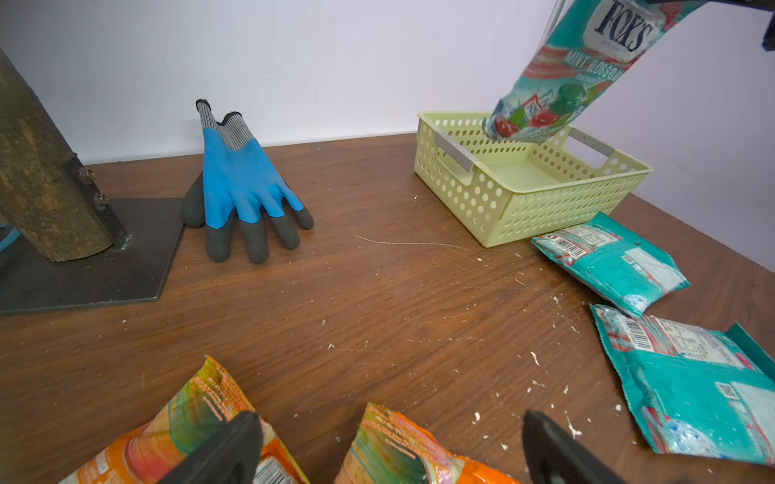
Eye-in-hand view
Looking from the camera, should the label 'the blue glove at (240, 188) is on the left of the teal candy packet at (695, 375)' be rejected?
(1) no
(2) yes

1

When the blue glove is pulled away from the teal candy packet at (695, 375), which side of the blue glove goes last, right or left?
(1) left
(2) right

2

